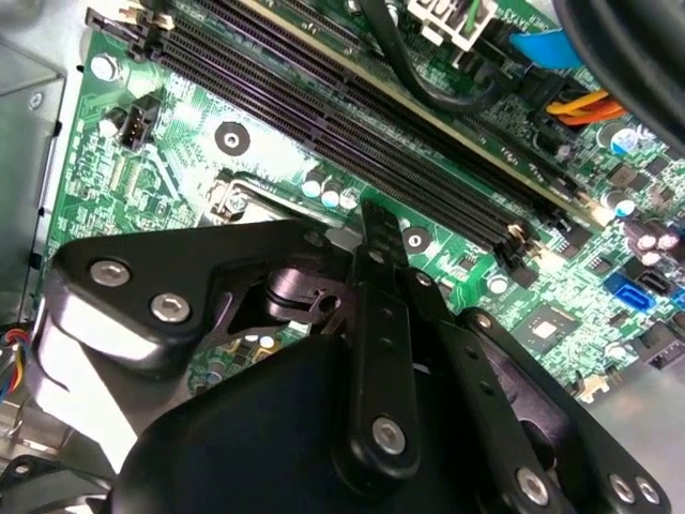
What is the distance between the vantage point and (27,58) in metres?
0.14

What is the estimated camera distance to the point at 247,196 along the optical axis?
152 mm

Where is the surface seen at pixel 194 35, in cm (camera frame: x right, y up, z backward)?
(-4.3, 6.3, -12.1)

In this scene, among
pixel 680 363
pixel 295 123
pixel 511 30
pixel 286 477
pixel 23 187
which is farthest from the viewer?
pixel 680 363

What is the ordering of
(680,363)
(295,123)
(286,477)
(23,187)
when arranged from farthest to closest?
(680,363) → (23,187) → (295,123) → (286,477)

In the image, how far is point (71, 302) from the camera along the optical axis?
0.07 metres

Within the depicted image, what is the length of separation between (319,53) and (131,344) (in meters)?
0.10

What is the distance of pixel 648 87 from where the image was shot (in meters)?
0.07

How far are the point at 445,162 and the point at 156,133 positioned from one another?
9.8cm

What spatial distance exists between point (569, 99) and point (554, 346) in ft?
0.38

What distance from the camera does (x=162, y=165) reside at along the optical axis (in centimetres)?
14.9

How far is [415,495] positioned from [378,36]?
9.6 cm

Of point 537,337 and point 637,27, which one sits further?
point 537,337

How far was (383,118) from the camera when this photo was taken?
0.438 ft

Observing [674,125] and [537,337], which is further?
[537,337]

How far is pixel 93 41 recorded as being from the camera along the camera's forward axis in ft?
0.42

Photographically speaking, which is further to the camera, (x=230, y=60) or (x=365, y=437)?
(x=230, y=60)

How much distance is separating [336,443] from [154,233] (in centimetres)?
5.4

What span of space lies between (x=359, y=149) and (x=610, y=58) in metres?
0.08

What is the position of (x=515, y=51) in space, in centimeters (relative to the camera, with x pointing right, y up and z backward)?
(4.5, 5.3, -10.9)

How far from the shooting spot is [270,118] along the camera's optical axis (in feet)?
0.44

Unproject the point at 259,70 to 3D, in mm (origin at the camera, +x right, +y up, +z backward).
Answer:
(-25, 56, -127)

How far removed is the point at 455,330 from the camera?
0.10m
